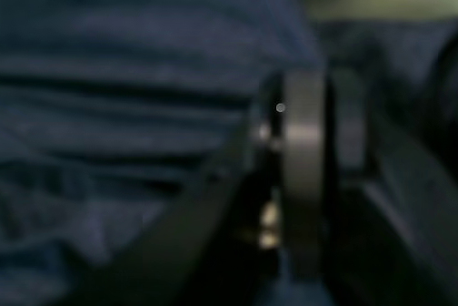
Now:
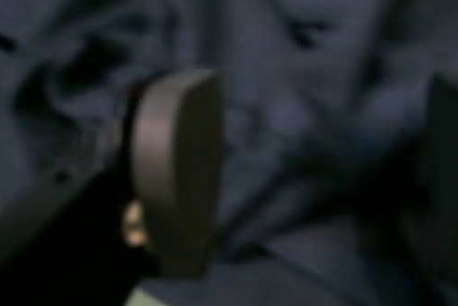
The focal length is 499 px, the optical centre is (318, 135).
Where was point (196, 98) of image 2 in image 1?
on the gripper
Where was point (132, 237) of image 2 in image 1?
on the gripper
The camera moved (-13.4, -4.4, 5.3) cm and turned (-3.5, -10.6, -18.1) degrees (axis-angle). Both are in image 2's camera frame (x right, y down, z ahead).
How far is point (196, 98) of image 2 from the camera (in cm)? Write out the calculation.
In image 1: it moves with the camera, so can't triangulate
Depth by eye ≈ 9.0 cm
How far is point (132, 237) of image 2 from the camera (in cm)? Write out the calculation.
In image 1: it moves with the camera, so can't triangulate
Depth by eye ≈ 8.3 cm
